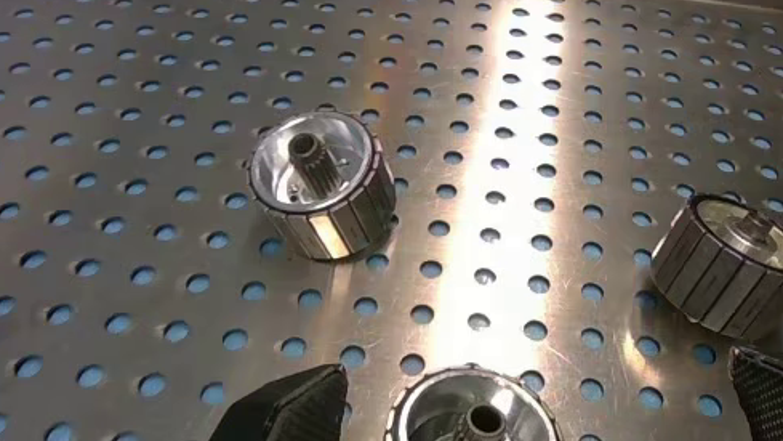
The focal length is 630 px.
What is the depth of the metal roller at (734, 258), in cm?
16.2
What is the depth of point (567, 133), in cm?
21.1
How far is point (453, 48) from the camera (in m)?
0.233
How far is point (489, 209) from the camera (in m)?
0.189
